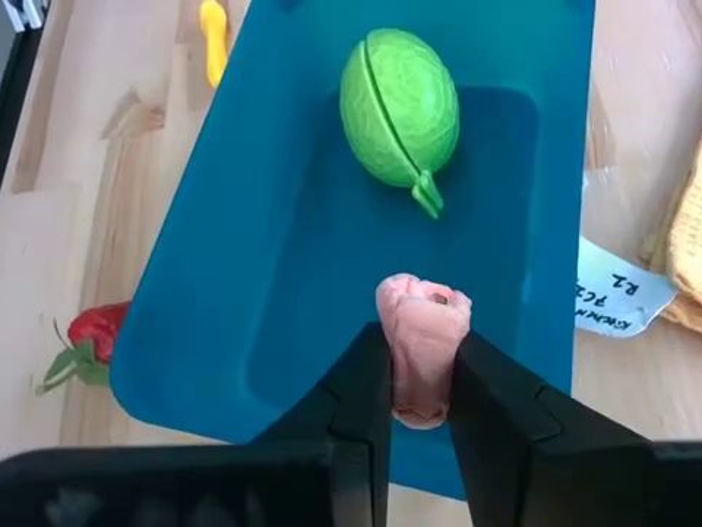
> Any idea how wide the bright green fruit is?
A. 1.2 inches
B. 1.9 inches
B
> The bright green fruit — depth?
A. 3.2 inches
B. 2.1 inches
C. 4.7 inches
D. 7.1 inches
D
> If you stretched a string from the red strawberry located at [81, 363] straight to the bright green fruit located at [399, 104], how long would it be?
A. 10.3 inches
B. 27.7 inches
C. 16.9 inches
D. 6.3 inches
D
